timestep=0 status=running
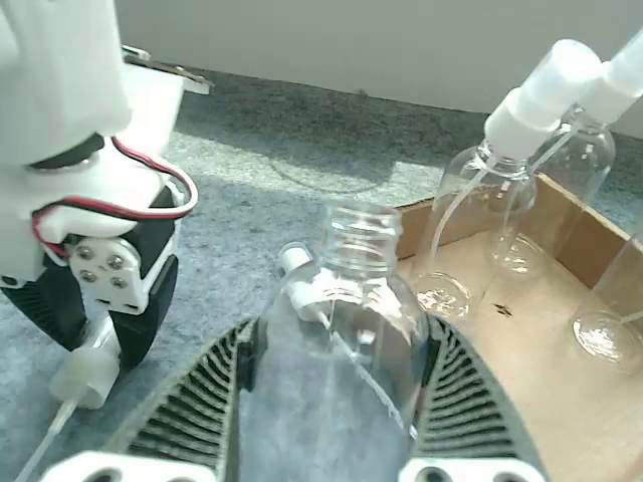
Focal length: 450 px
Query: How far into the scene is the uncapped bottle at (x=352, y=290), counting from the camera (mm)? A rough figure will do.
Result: 100
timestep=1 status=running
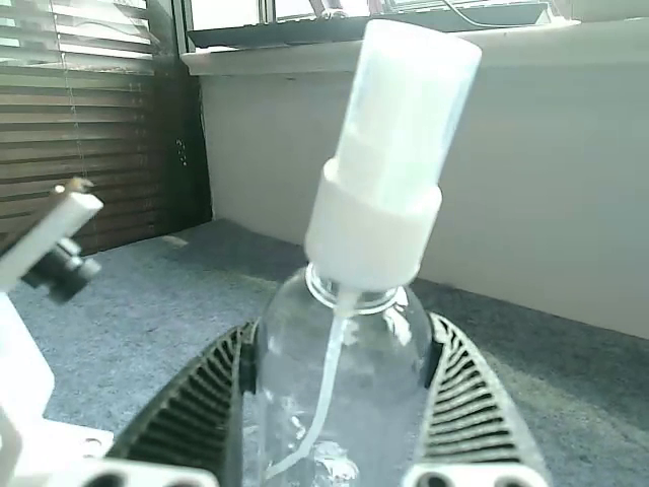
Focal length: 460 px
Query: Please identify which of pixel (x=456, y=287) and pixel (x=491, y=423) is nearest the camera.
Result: pixel (x=491, y=423)
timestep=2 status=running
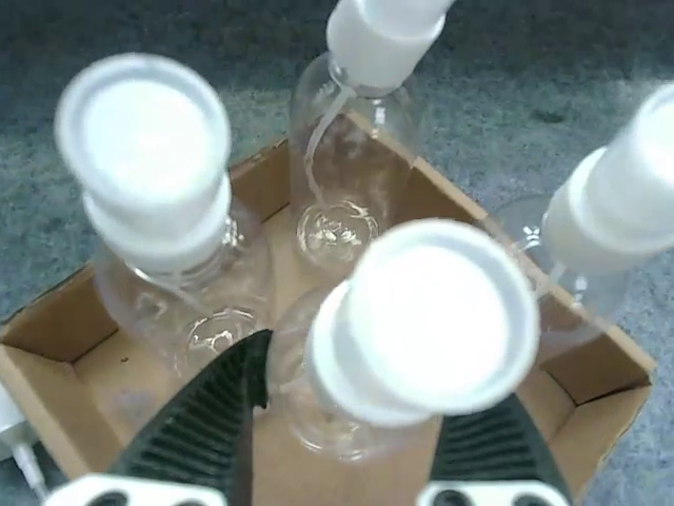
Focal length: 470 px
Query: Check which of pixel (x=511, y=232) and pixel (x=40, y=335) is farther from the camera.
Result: pixel (x=40, y=335)
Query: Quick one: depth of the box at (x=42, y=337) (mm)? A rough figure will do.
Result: 154
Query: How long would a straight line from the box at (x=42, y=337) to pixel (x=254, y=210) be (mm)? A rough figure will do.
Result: 87
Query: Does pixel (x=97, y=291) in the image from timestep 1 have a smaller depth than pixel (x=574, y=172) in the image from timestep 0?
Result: No
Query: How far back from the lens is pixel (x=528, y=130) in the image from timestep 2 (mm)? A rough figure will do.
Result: 256
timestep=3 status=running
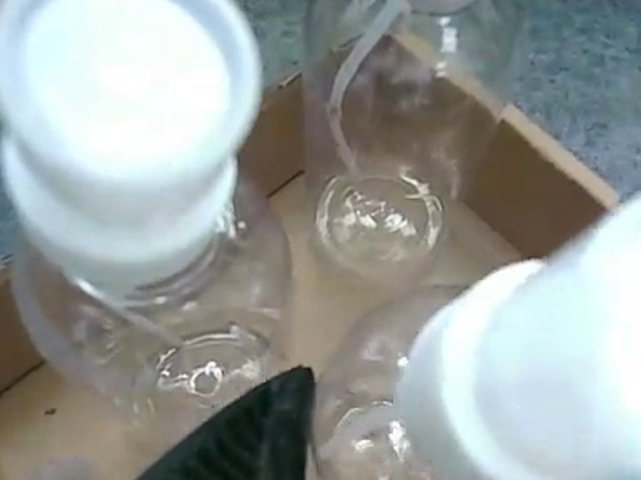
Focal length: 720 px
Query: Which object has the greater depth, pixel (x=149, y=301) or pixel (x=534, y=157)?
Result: pixel (x=534, y=157)
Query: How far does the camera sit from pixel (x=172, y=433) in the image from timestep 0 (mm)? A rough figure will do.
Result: 78
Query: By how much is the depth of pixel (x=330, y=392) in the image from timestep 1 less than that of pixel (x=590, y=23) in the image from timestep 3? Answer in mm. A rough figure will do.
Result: 141
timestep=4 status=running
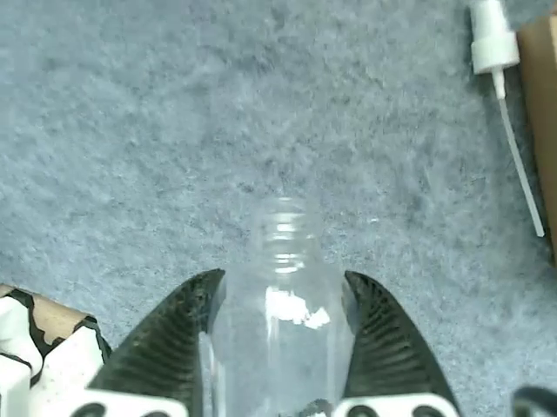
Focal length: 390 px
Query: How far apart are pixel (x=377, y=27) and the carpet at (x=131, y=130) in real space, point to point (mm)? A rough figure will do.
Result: 160
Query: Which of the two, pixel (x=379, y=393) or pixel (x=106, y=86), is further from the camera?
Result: pixel (x=106, y=86)
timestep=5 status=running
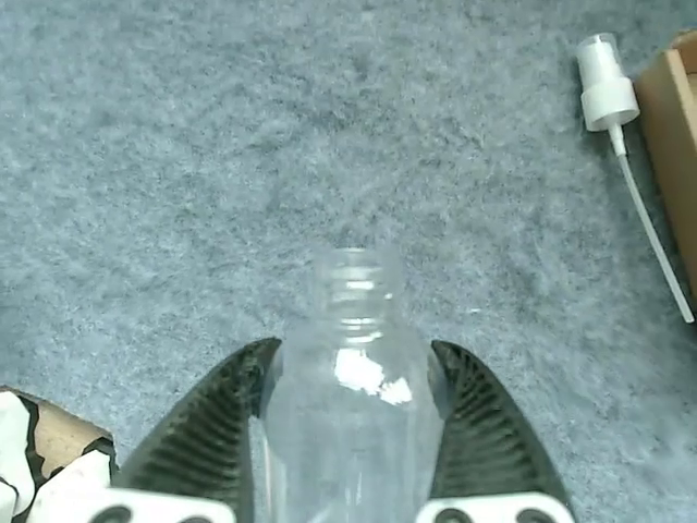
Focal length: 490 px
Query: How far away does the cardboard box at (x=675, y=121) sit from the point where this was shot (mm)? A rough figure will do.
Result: 208
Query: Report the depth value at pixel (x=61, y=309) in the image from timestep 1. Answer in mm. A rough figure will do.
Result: 492
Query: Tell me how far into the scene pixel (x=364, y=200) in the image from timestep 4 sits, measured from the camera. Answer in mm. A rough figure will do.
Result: 244
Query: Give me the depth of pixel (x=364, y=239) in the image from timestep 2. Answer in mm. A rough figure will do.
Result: 177
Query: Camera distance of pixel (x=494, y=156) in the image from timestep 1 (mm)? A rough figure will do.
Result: 458
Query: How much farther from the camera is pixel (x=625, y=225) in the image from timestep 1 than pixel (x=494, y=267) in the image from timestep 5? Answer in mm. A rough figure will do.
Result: 157
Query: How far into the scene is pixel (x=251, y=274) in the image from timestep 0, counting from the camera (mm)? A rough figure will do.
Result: 259
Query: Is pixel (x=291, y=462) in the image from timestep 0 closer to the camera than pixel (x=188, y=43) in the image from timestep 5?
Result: Yes
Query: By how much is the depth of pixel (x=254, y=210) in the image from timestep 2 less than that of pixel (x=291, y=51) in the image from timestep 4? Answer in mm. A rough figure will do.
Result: 33
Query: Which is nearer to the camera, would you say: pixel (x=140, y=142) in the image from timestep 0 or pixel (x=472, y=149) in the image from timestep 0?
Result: pixel (x=140, y=142) in the image from timestep 0
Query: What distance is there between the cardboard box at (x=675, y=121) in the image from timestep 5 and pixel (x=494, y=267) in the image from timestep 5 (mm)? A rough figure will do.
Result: 98
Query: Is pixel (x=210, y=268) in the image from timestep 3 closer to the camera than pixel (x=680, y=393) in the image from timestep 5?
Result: Yes
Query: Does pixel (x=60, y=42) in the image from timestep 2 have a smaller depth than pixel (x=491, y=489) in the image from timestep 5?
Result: No
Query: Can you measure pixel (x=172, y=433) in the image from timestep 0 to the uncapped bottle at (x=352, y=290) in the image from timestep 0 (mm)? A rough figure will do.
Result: 44
